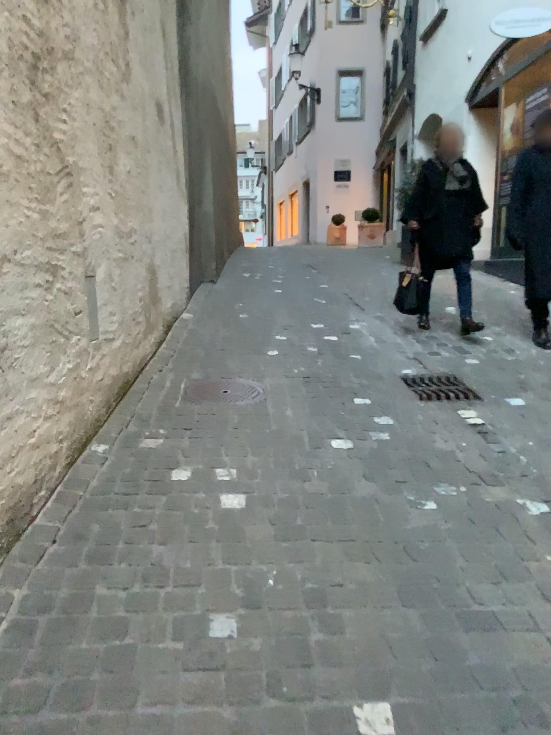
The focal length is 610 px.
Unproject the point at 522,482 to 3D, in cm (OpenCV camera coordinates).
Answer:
(102, 51, 251)

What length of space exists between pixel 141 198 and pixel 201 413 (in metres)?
1.57

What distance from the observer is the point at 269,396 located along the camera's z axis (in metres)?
3.44

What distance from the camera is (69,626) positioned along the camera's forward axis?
160cm

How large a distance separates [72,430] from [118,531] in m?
0.57

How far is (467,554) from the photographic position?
200 cm

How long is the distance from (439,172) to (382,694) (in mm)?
4232

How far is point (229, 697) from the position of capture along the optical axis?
4.59 ft

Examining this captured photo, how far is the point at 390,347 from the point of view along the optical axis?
456 cm

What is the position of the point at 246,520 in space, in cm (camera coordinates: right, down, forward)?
(-10, 57, 216)

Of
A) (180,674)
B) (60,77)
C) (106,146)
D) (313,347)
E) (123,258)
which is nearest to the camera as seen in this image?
(180,674)

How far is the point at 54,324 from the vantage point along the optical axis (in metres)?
2.28

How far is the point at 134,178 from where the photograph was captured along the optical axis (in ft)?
12.3

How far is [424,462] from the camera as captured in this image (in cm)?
267

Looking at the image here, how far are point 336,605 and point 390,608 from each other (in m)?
0.15

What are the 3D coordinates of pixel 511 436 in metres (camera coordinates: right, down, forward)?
(1.16, 0.38, 2.98)

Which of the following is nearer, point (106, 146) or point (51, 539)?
point (51, 539)

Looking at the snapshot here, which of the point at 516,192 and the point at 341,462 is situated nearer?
the point at 341,462

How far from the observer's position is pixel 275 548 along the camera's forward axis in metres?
1.99

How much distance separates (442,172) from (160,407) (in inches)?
120

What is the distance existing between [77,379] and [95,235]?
2.36 ft

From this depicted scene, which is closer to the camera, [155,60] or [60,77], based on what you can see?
[60,77]

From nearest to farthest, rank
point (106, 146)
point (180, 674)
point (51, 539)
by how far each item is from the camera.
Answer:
point (180, 674) → point (51, 539) → point (106, 146)
